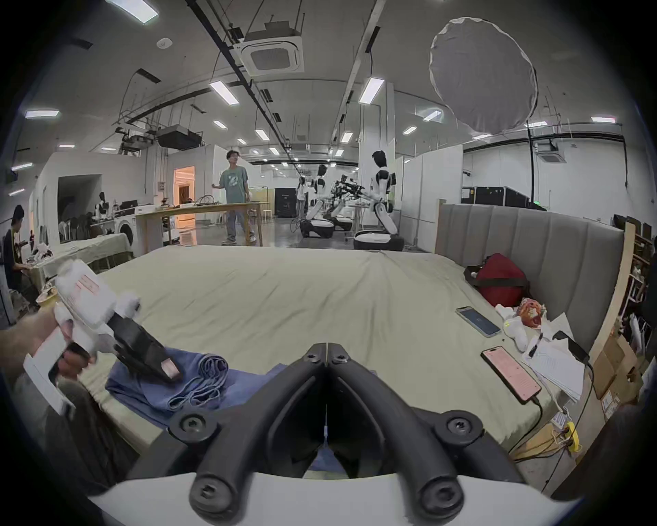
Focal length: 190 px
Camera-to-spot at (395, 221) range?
4.10 m.
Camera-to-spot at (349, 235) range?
4.26 m.
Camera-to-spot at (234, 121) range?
6.14 m.
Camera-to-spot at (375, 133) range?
5.07 m.
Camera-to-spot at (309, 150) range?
7.76 m.
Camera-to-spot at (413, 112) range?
5.47 m.
